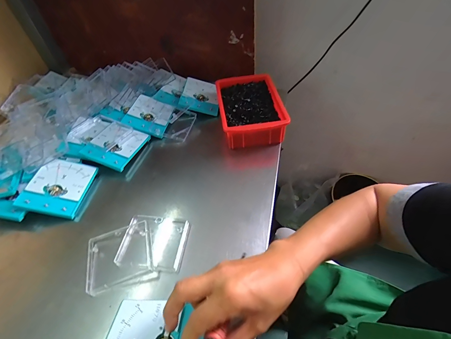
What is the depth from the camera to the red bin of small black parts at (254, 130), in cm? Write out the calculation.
Edge pixels: (249, 75), (259, 146)
Actual span across the view ≈ 16.3 cm
Span in the image = √((259 - 249)² + (146 - 75)²) = 72 px
Focal length ≈ 250 px
Distance from the camera = focal length · actual span / span in the image = 250 · 16.3 / 72 = 56.6 cm
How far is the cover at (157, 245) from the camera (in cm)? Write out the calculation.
Edge pixels: (122, 239), (185, 247)
Actual span across the view ≈ 10.2 cm
Span in the image = √((185 - 122)² + (247 - 239)²) = 64 px
Distance from the camera = focal length · actual span / span in the image = 250 · 10.2 / 64 = 39.8 cm
